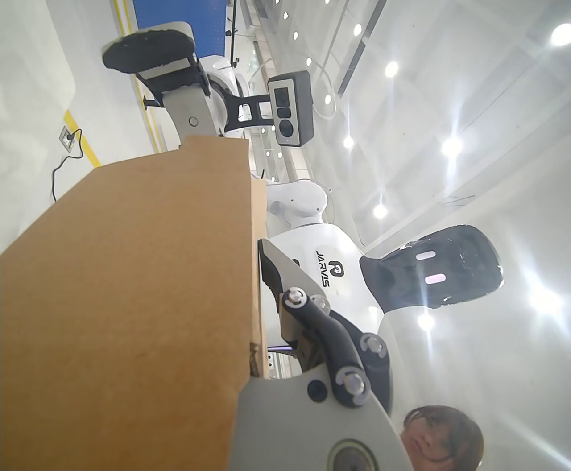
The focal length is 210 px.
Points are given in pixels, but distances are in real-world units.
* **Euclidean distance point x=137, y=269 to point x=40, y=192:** 154 cm
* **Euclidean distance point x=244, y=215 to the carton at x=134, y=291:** 4 cm
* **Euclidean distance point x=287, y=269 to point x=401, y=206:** 524 cm
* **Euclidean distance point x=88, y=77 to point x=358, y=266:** 225 cm
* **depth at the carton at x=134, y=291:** 5 cm
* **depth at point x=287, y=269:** 10 cm
